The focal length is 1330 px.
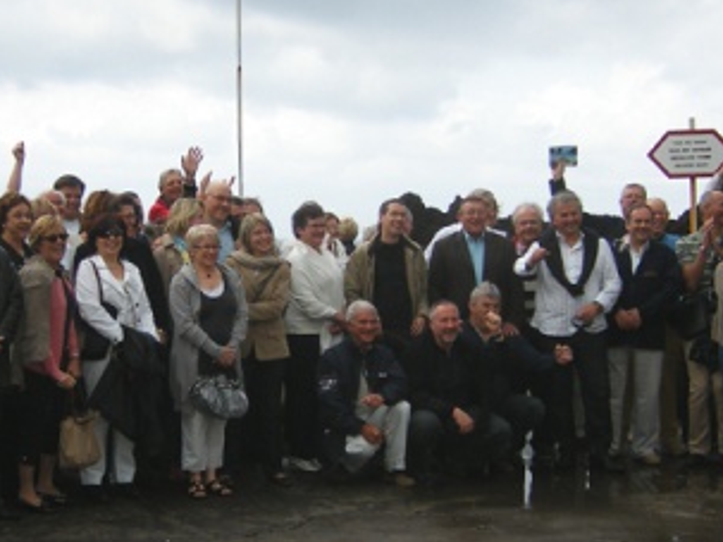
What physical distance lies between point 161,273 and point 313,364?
1.61 metres

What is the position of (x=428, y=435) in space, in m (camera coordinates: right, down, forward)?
(0.54, 1.34, 10.83)

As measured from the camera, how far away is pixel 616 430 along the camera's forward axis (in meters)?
12.0

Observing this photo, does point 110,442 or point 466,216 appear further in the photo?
point 466,216

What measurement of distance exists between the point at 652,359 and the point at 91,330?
5.00m

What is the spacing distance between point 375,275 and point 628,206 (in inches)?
99.6

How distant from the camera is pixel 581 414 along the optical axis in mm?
12039

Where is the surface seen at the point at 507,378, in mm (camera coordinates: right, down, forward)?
(1234, 915, 11413)

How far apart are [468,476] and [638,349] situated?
6.28ft

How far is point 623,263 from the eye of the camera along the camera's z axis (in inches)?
464

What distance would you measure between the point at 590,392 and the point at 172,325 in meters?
3.67

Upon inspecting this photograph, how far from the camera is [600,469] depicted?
11.5 metres

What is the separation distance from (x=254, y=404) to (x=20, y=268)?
2332 millimetres

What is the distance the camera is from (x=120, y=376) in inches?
382

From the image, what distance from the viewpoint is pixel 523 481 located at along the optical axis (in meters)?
11.2

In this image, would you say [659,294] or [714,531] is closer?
[714,531]

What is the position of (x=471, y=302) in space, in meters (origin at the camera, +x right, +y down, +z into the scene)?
(0.92, 0.26, 11.32)

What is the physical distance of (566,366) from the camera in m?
11.5

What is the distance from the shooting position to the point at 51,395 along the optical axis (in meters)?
9.48

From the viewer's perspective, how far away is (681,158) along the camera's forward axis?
1514cm
